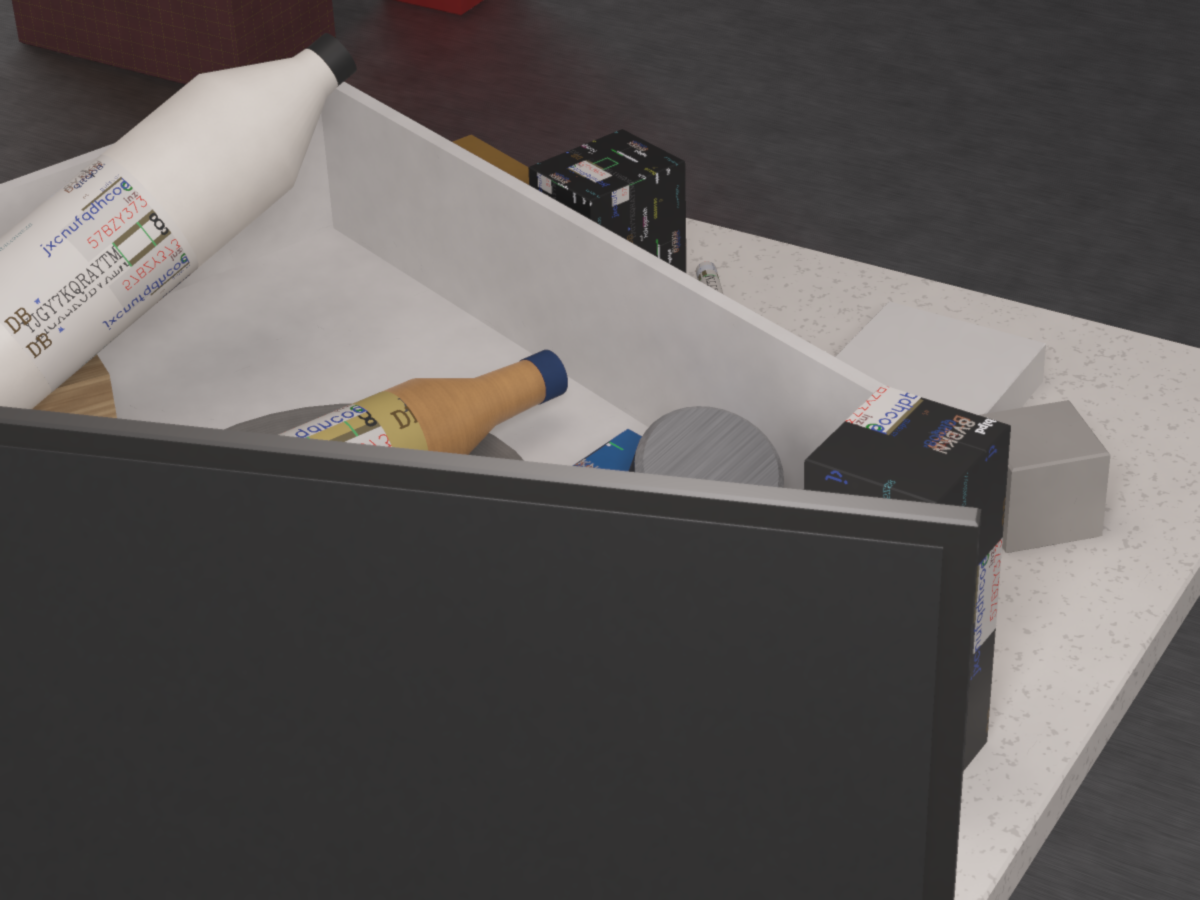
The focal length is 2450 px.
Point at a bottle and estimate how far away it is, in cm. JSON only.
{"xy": [153, 212], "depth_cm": 142.4}
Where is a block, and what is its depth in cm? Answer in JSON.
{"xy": [1052, 477], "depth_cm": 138.0}
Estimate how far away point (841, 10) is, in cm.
368.2
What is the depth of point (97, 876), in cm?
80.6
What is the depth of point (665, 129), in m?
3.37
